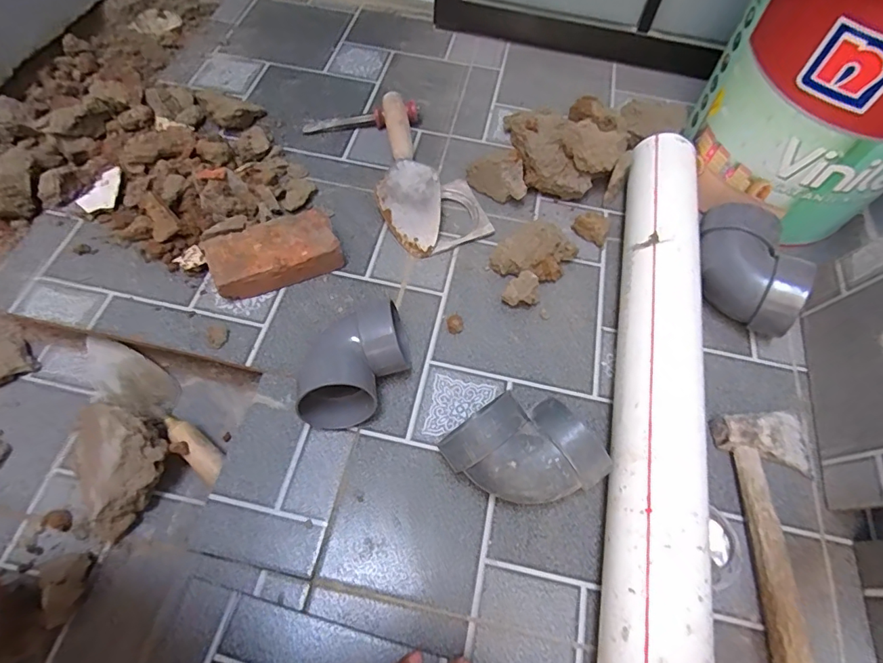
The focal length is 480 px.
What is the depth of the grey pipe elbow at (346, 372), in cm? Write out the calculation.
Edge pixels: (393, 302), (302, 420)
Real size ≈ 16.1 cm
Size in the image = √((393 − 302)² + (420 − 302)²) = 149 px
Depth = focal length × real size ÷ size in the image = 480 × 16.1 ÷ 149 = 51.9 cm
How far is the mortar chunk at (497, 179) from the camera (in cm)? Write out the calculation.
Edge pixels: (466, 176), (523, 176)
Real size ≈ 8.3 cm
Size in the image = 523 − 466 = 57 px
Depth = focal length × real size ÷ size in the image = 480 × 8.3 ÷ 57 = 69.9 cm
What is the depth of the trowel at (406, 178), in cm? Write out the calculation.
Edge pixels: (401, 95), (401, 245)
Real size ≈ 21.1 cm
Size in the image = 245 − 95 = 150 px
Depth = focal length × real size ÷ size in the image = 480 × 21.1 ÷ 150 = 67.5 cm
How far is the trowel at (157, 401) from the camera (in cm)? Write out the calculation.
Edge pixels: (86, 347), (223, 457)
Real size ≈ 21.3 cm
Size in the image = √((223 − 86)² + (457 − 347)²) = 176 px
Depth = focal length × real size ÷ size in the image = 480 × 21.3 ÷ 176 = 58.1 cm
